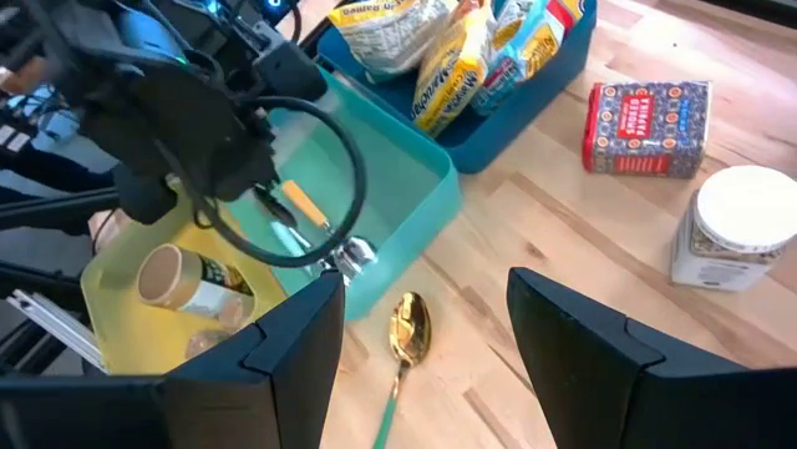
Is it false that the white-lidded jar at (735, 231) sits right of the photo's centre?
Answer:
no
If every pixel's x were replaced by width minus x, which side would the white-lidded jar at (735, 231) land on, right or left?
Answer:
left
